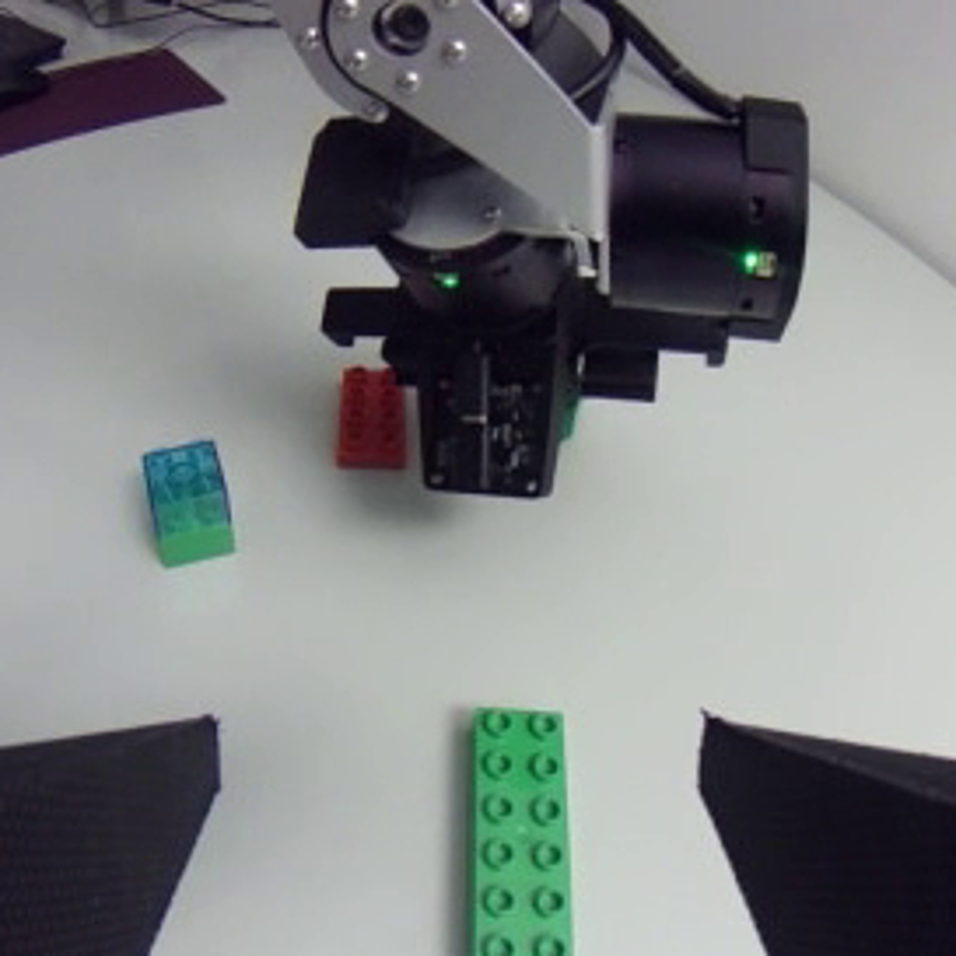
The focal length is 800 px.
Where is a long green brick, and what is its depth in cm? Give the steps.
Position in the image: (527, 842)
Endpoints: (470, 845), (569, 845)
Apparent span = 569 − 470 = 99 px
True span ≈ 3.2 cm
Depth = focal length × true span ÷ apparent span = 800 × 3.2 ÷ 99 = 25.9 cm
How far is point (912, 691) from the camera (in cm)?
32.4
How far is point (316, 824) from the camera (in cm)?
25.7
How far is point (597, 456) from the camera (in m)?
0.394
